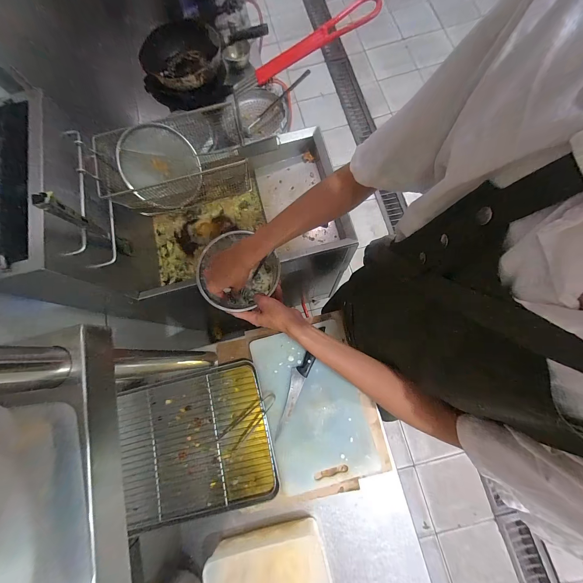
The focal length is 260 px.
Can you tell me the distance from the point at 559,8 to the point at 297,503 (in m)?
0.773

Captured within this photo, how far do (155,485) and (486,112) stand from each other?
83.4 cm

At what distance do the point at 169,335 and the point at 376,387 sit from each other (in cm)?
91.1

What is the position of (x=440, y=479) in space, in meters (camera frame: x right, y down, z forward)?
(0.792, 0.996, 1.352)

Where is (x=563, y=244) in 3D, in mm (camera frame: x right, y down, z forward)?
(169, -29, 159)

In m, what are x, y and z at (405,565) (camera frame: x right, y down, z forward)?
(0.243, 0.583, 0.543)

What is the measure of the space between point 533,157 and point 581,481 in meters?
0.241

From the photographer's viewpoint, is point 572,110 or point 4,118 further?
point 4,118

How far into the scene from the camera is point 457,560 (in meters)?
1.264

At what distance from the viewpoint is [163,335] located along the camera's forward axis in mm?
1032

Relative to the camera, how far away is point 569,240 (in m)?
0.155

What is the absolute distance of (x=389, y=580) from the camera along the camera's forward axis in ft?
1.754

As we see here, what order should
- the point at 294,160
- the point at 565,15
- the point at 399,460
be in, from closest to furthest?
the point at 565,15, the point at 294,160, the point at 399,460

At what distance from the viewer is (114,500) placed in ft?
1.880

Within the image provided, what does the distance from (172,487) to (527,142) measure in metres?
0.807

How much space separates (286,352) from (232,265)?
0.914 ft

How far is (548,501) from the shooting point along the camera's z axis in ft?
0.751

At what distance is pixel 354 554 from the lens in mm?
552

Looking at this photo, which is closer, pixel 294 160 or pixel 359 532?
pixel 359 532

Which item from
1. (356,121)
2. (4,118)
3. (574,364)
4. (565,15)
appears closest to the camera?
(565,15)

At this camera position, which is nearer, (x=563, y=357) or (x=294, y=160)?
(x=563, y=357)

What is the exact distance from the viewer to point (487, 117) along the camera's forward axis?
0.185m

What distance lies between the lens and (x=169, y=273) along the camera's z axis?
0.819 metres
